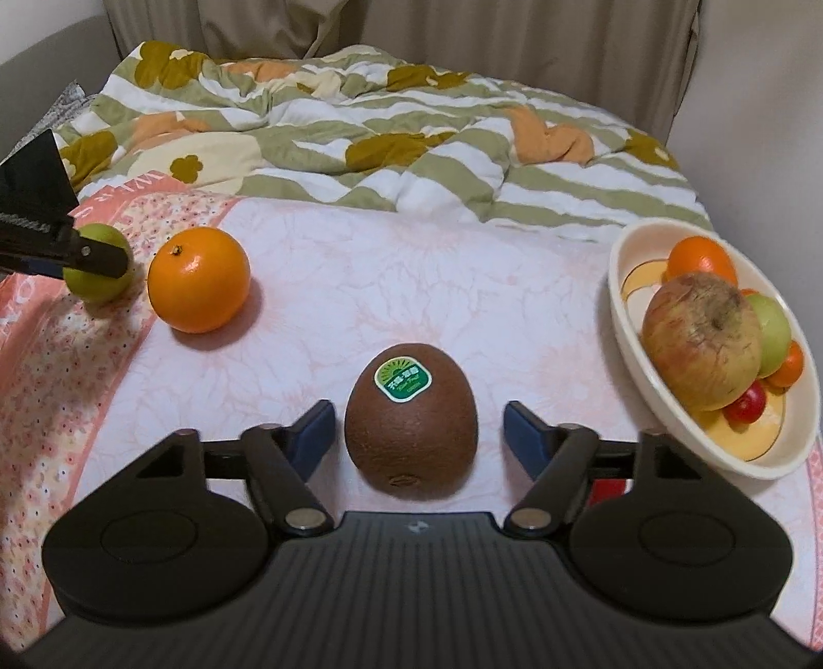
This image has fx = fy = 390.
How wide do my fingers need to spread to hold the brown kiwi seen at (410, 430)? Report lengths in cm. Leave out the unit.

5.1

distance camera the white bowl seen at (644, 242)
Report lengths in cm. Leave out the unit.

23.5

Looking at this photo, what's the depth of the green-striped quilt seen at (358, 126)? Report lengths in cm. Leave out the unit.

68.0

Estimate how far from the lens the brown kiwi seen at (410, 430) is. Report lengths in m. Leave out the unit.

0.132

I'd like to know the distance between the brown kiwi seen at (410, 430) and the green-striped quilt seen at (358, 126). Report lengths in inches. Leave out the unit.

27.4

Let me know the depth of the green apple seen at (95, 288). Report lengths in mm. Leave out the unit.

173

